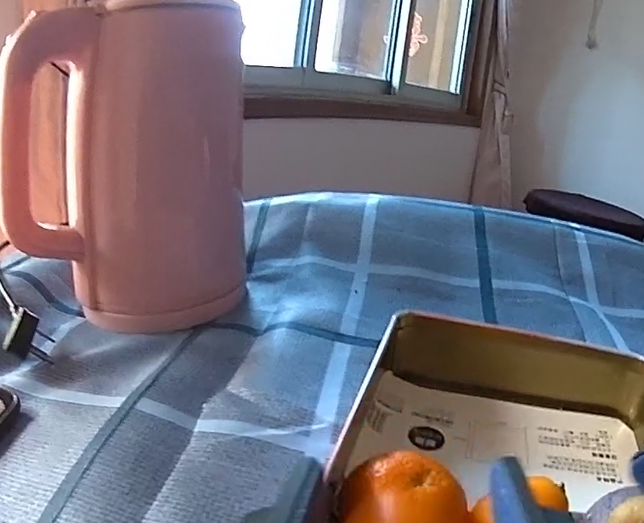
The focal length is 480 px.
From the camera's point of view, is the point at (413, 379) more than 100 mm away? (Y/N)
Y
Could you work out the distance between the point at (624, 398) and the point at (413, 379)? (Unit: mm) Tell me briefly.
The estimated distance from the point at (413, 379) to the point at (624, 398) is 126 mm.
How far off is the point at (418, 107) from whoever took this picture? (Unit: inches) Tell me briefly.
The point at (418, 107) lies at roughly 74.5 in from the camera.
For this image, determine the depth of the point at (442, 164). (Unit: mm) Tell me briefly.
The camera is separated from the point at (442, 164) by 2157 mm.
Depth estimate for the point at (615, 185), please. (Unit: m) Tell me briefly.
The depth of the point at (615, 185) is 2.185 m.
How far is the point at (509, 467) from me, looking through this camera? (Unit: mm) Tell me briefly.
In camera coordinates, the point at (509, 467) has a depth of 100 mm.
